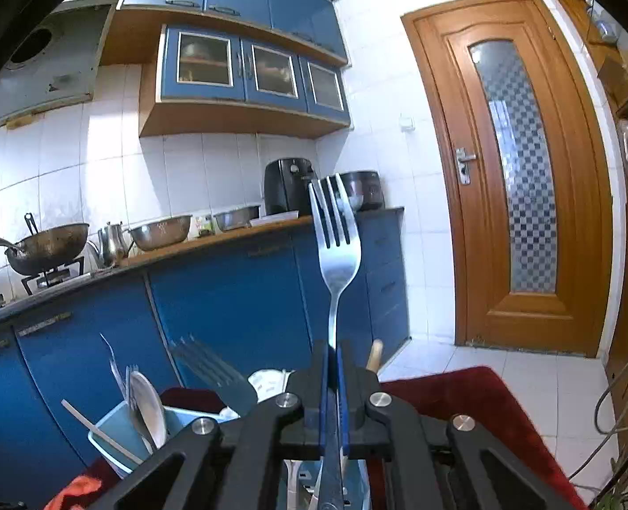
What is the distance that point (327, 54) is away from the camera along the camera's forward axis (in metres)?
1.239

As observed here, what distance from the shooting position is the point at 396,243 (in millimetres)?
1403

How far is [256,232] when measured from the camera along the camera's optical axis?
0.752 meters

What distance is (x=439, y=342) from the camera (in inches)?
55.46

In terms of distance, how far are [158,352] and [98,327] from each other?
0.537ft

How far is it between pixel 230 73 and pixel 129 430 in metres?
1.189

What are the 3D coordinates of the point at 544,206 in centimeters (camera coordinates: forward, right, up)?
(89.9, 104.3, 25.6)

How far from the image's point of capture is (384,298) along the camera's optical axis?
1.298 m

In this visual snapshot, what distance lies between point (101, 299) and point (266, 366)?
0.523 metres

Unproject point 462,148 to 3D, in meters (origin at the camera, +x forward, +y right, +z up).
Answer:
(1.112, 0.713, 0.538)

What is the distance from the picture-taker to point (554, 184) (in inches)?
33.03

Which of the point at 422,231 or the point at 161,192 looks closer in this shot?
the point at 161,192

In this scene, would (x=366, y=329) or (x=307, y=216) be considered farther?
(x=366, y=329)

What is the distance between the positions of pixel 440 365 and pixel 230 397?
4.439ft

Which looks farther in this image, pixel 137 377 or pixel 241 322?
pixel 241 322

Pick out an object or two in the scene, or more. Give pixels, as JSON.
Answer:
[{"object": "steel fork", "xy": [335, 255]}]

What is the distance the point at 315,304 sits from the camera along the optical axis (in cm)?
95.4

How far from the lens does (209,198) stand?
119.0cm
